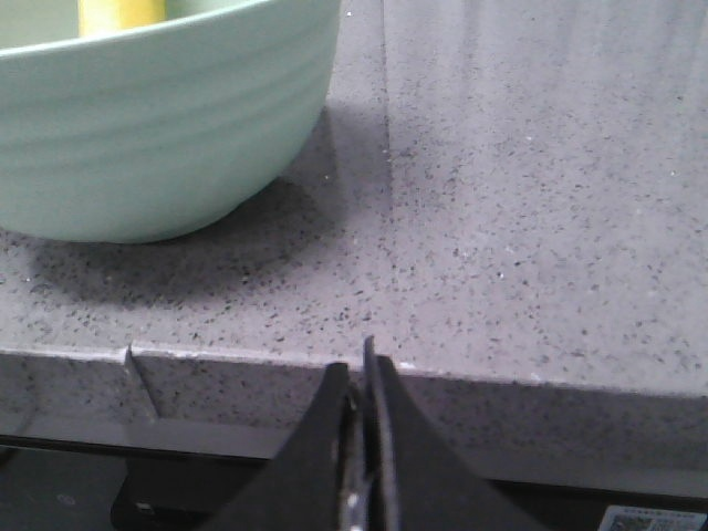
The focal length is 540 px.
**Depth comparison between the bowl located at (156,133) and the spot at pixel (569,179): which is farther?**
the spot at pixel (569,179)

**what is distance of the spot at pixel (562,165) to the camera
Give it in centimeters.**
about 26.8 centimeters

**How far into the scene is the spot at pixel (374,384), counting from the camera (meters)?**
about 0.099 meters

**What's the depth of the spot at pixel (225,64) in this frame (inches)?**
about 6.4 inches

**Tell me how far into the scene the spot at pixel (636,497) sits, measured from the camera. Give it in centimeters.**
about 18.5 centimeters

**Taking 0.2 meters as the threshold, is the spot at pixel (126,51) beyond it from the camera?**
no

